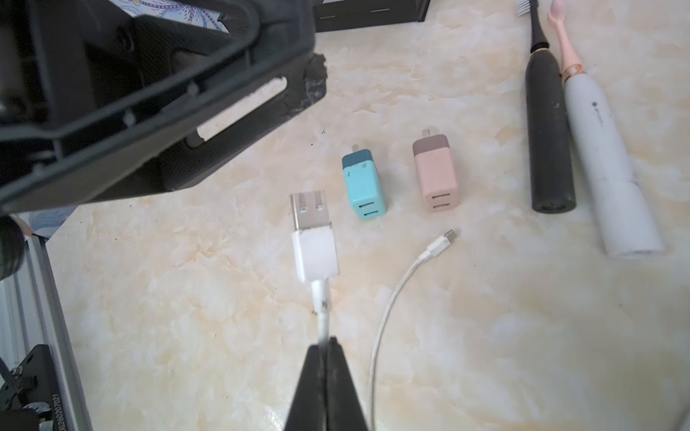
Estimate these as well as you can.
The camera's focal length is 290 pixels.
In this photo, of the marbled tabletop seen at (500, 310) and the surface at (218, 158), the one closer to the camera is the surface at (218, 158).
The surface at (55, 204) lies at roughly 65 mm from the camera.
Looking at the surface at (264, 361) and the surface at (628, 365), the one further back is the surface at (264, 361).
